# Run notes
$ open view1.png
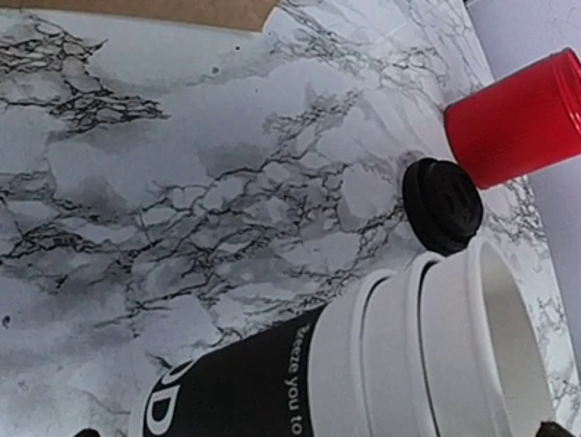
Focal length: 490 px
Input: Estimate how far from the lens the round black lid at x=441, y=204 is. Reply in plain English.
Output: Approximately 399 millimeters.
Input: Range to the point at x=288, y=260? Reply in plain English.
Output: 304 millimeters.
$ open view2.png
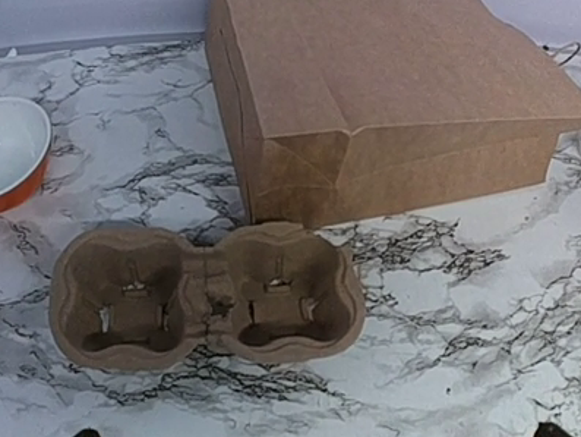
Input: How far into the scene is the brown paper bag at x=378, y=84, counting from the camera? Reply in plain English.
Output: Looks like 354 millimeters.
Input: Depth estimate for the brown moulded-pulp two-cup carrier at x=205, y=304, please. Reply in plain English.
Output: About 318 millimeters from the camera.
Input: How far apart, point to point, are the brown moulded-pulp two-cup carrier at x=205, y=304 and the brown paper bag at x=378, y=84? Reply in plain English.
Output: roughly 200 millimeters
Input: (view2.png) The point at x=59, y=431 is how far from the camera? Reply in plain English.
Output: Its depth is about 297 millimeters.
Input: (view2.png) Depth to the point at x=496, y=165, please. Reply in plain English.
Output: I'd estimate 430 millimeters.
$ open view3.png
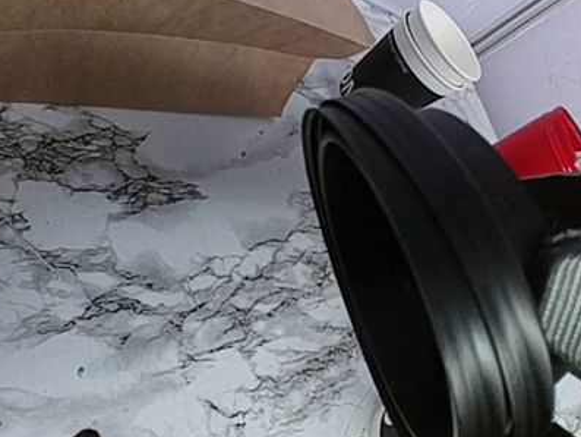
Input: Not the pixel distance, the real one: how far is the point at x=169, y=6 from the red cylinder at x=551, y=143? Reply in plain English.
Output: Around 403 millimeters.
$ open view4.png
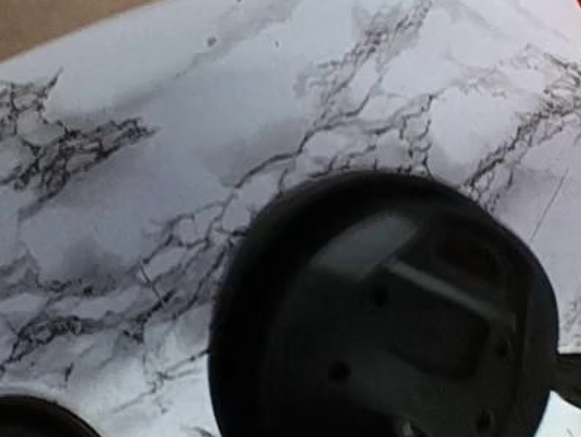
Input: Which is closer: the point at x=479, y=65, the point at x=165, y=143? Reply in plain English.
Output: The point at x=165, y=143, it seems.
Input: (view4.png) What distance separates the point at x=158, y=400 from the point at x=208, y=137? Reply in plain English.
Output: I'd say 120 millimeters.
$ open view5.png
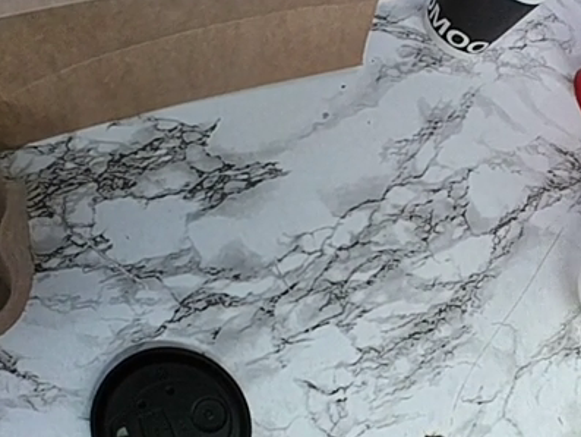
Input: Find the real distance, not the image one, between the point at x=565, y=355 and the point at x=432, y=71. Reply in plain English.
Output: Roughly 257 millimeters.
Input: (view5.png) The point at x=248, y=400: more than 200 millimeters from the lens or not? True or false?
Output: True.
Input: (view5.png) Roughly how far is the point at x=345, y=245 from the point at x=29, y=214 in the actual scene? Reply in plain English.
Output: It's about 200 millimeters.
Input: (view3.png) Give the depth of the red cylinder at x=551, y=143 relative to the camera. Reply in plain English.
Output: It's 460 millimeters away.
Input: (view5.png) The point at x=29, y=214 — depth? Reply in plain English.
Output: Looks like 271 millimeters.
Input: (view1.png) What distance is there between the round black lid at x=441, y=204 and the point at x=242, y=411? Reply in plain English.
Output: Straight line: 304 millimeters.
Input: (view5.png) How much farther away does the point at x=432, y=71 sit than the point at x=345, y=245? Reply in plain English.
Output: by 75 millimeters
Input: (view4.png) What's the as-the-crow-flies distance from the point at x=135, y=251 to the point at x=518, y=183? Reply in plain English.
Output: ~206 millimeters
